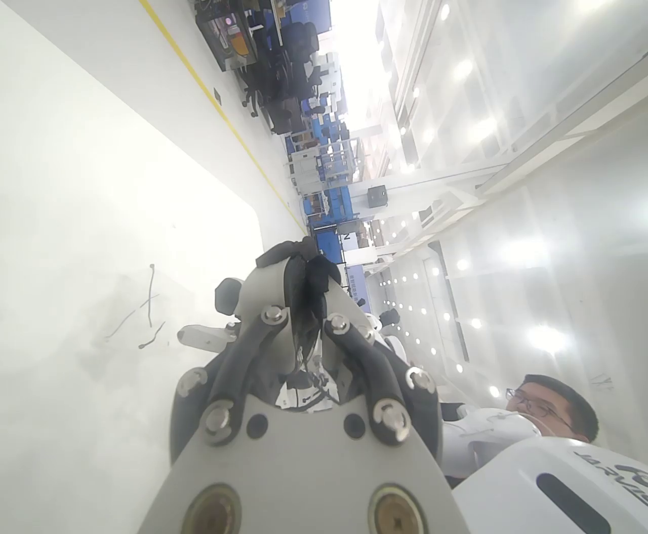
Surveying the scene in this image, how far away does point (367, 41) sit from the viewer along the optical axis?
4.37 metres

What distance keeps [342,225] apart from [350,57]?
3.38 m

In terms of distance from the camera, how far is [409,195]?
5.15m

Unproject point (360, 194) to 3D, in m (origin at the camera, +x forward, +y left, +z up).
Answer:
(5.316, -1.159, 1.673)

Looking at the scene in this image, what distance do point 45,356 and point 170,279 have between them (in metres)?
0.19

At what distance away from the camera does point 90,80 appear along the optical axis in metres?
0.32

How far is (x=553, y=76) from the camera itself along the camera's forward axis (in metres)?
3.08

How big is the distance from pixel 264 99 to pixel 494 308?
571.5cm

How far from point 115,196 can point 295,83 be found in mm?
4062

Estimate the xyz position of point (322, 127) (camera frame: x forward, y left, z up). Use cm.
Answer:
(526.2, -24.7, 321.1)

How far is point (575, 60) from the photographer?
9.348ft

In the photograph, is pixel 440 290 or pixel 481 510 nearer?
pixel 481 510

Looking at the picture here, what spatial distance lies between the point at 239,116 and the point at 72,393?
11.039 feet

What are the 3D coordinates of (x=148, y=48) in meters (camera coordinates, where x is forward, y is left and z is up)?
(1.426, 1.030, 1.372)

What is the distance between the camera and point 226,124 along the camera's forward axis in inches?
94.23

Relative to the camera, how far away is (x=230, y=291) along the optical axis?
29.9 cm

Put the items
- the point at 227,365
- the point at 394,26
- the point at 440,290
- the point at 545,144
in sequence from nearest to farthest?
the point at 227,365
the point at 545,144
the point at 394,26
the point at 440,290

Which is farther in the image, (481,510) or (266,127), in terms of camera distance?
(266,127)

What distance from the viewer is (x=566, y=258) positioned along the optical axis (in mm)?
3411

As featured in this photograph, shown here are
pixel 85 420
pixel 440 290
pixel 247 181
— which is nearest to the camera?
pixel 85 420

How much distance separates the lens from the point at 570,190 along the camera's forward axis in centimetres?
333.2

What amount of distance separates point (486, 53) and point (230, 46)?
4206 millimetres

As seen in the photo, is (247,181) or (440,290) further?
(440,290)
